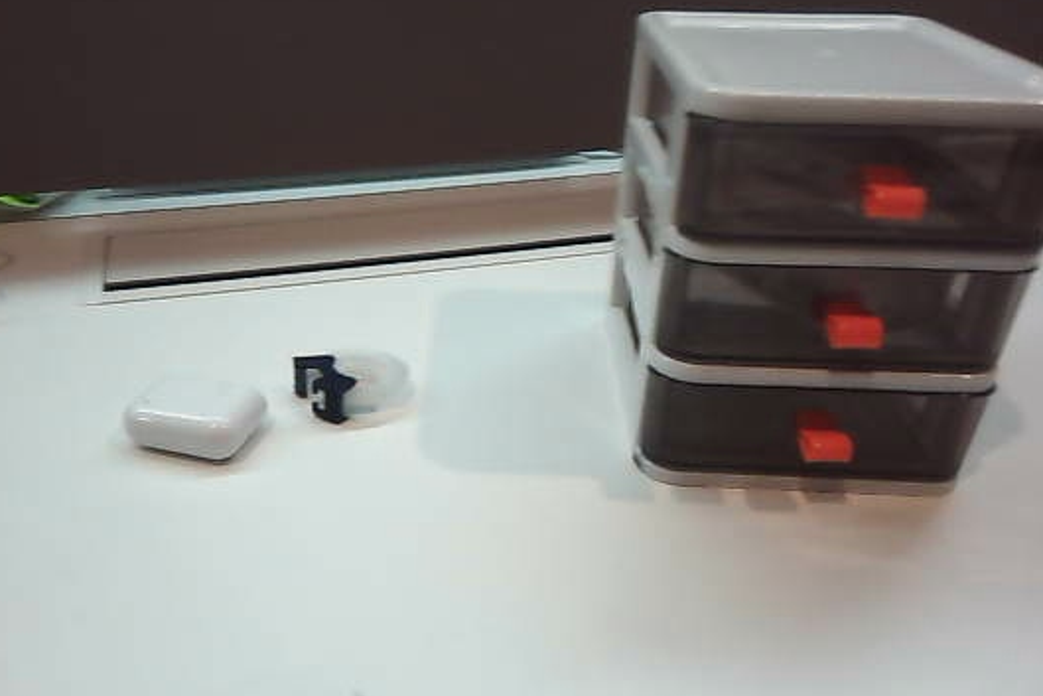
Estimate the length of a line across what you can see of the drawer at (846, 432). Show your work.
Real size ~ 12.6 cm
Endpoints: (642, 419), (969, 440)
Size in pixels = sqrt((969 - 642)**2 + (440 - 419)**2) = 328 px
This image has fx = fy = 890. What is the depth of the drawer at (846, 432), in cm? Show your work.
Distance from the camera = focal length * real size / size in pixels = 890 * 12.6 / 328 = 34.2 cm
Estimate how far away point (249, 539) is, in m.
0.341
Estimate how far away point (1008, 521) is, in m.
0.353
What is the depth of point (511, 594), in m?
0.317
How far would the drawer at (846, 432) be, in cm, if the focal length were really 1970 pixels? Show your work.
Distance from the camera = focal length * real size / size in pixels = 1970 * 12.6 / 328 = 75.7 cm
